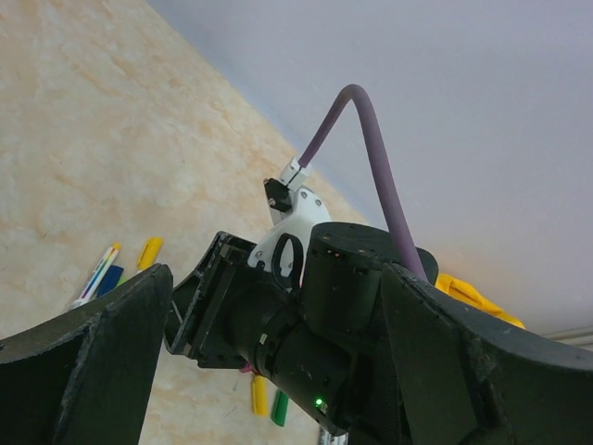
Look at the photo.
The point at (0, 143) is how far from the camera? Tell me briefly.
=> Approximately 33.6 centimeters.
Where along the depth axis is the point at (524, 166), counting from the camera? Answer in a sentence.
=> The camera is 61.6 centimeters from the point at (524, 166).
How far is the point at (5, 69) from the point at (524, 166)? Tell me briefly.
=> Looks like 67.3 centimeters.
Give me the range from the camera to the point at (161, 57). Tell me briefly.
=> Depth: 52.4 centimeters.
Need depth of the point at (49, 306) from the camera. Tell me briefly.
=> Estimated at 31.8 centimeters.
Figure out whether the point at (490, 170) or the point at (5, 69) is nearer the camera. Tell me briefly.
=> The point at (5, 69), it seems.
